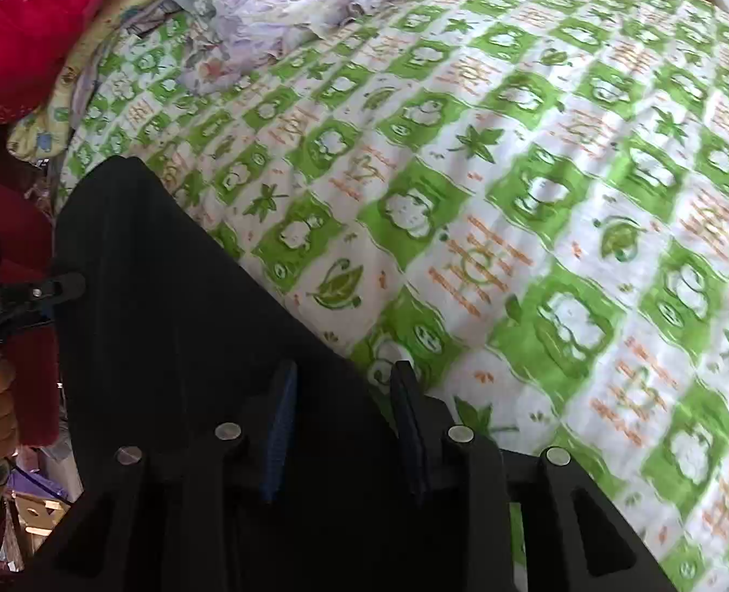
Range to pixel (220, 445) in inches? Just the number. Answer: 2.7
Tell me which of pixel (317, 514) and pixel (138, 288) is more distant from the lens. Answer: pixel (138, 288)
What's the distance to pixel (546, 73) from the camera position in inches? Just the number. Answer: 5.1
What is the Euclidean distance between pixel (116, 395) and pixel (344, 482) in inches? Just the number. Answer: 4.3
